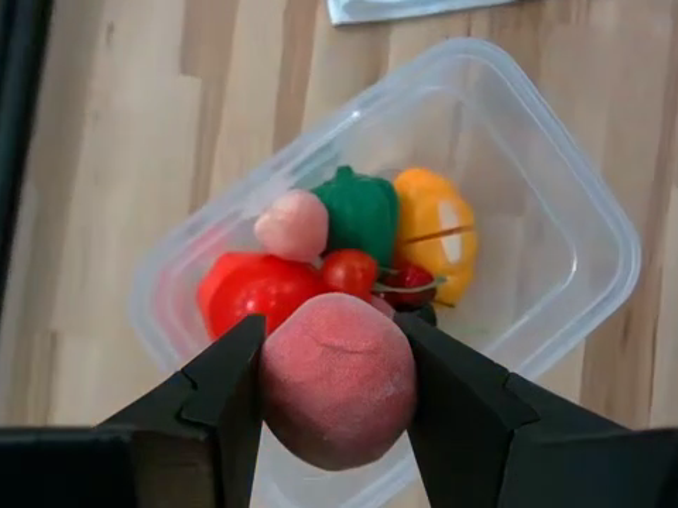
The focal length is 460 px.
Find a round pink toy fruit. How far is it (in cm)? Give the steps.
Position in the image: (338, 361)
Endpoints: (280, 441), (395, 326)
Size in pixels = sqrt((395 - 280)^2 + (441 - 326)^2) = 163 px
Actual size: about 3.1 cm
Distance from the camera = focal length * actual size / size in pixels = 460 * 3.1 / 163 = 8.7 cm
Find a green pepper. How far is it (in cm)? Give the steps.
Position in the image: (359, 199)
Endpoints: (349, 248), (360, 175)
Size in pixels = sqrt((360 - 349)^2 + (248 - 175)^2) = 74 px
Actual size: about 3.5 cm
Distance from the camera = focal length * actual size / size in pixels = 460 * 3.5 / 74 = 21.8 cm
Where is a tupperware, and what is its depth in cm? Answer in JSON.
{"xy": [454, 117], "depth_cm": 25.9}
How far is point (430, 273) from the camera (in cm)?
22.0
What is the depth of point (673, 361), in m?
0.262
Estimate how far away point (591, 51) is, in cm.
26.8
